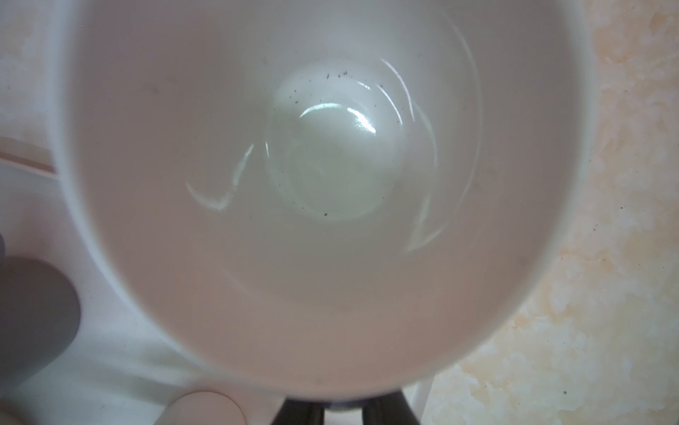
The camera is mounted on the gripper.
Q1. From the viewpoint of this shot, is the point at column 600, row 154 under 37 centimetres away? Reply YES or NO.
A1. YES

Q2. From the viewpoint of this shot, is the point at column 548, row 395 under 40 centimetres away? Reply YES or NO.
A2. YES

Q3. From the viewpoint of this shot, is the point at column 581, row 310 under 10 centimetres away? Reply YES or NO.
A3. NO

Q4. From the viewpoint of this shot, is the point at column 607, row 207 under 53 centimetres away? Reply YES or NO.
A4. YES

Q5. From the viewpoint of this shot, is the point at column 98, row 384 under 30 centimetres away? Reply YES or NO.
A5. YES

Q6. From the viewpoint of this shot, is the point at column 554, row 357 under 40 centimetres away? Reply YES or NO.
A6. YES

